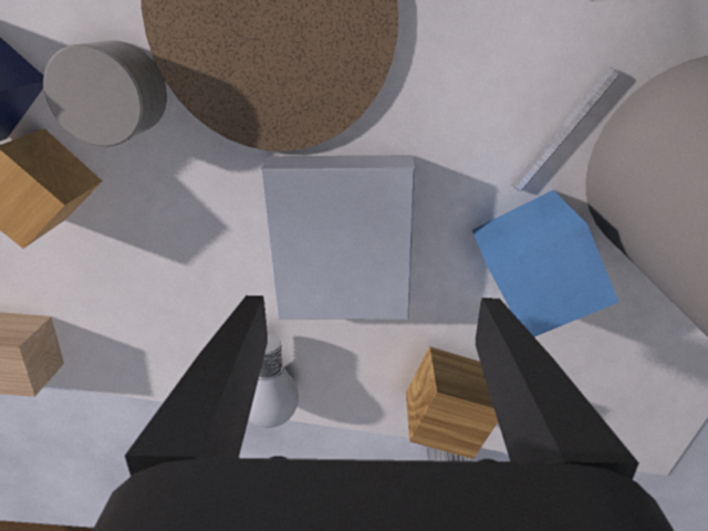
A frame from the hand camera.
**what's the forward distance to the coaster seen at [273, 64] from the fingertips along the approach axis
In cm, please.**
Roughly 8.4 centimeters

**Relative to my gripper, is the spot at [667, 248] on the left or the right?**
Right

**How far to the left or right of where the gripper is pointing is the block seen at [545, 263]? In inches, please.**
Right: 2.7 inches

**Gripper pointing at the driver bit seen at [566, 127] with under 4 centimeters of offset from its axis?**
No

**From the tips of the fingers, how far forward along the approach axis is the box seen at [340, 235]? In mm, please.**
Roughly 67 millimeters

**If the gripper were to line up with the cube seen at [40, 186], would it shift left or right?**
Left

